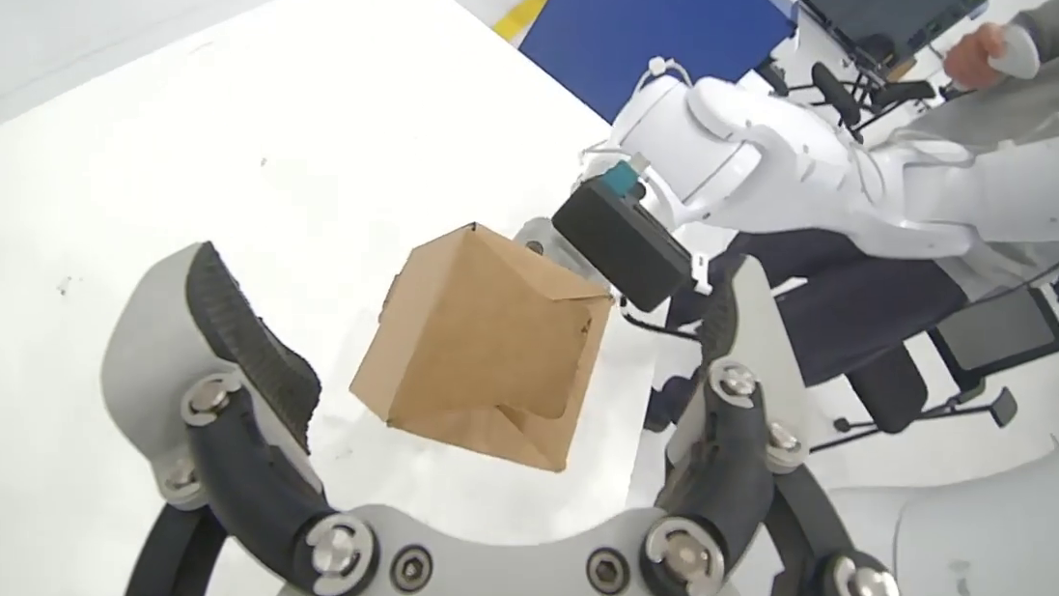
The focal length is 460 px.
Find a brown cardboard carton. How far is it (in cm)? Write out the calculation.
Position in the image: (474, 346)
Opposite edges: (452, 445), (512, 241)
Span in pixels = √((512 - 452)² + (445 - 241)²) = 213 px
Real span ≈ 8.4 cm
Distance = focal length · real span / span in pixels = 460 · 8.4 / 213 = 18.1 cm
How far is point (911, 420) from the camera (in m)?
1.25
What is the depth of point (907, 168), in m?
0.41
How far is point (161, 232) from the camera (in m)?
0.34
